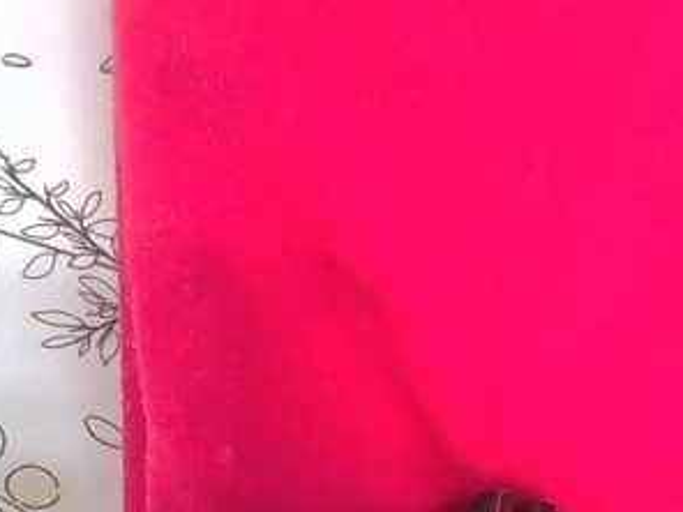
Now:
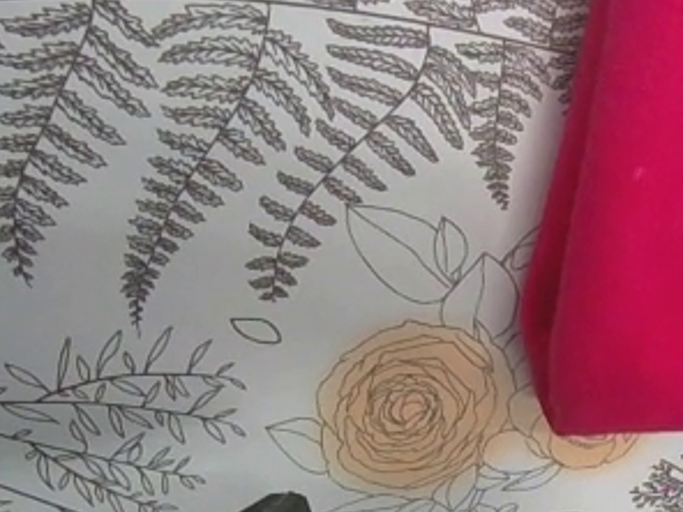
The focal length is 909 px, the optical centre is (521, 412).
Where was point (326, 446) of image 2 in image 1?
out of view
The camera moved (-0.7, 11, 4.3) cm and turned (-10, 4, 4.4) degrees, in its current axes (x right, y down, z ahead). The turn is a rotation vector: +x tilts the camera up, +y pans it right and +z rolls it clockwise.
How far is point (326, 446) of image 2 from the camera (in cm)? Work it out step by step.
Same point in image 1: out of view, so can't triangulate
Depth by eye ≈ 18.0 cm
